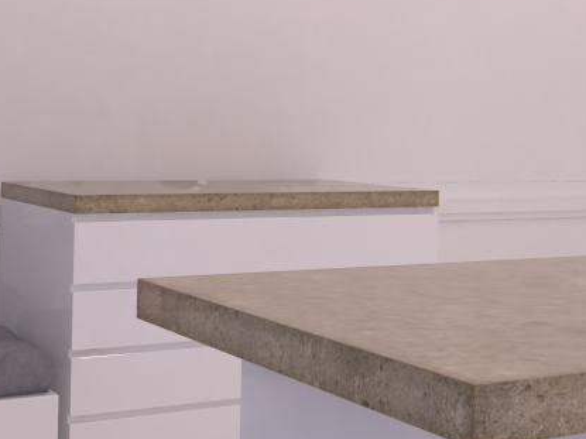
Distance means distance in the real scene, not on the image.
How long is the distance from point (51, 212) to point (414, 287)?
194 centimetres

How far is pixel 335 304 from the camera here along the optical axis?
1.26 meters

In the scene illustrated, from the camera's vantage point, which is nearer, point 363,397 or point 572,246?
point 363,397

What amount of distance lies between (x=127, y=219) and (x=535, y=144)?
1.92 meters

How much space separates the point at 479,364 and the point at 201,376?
2310mm

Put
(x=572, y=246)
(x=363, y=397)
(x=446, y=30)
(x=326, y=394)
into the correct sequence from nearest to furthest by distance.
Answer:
(x=363, y=397) < (x=326, y=394) < (x=446, y=30) < (x=572, y=246)

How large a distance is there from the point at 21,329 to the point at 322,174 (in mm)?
1153

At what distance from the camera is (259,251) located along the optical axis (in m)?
3.25

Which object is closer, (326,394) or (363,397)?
(363,397)

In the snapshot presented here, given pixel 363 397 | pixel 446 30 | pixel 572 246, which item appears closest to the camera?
pixel 363 397

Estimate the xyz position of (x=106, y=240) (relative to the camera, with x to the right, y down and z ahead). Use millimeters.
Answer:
(-442, 48, 3064)

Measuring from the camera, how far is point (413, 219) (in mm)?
3464

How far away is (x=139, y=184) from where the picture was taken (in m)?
3.57

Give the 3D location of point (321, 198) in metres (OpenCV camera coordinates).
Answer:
(0.08, -0.06, 3.32)

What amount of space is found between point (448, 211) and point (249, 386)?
2899 millimetres

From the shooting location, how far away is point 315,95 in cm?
408

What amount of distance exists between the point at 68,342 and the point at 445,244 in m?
1.68

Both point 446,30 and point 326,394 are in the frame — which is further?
point 446,30

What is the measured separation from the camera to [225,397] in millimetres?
3242

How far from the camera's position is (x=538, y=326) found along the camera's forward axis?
1.12 metres

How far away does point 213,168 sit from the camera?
3938 millimetres

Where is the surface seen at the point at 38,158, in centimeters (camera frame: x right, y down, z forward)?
(-73, -18, 368)

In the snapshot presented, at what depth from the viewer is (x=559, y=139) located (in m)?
4.57
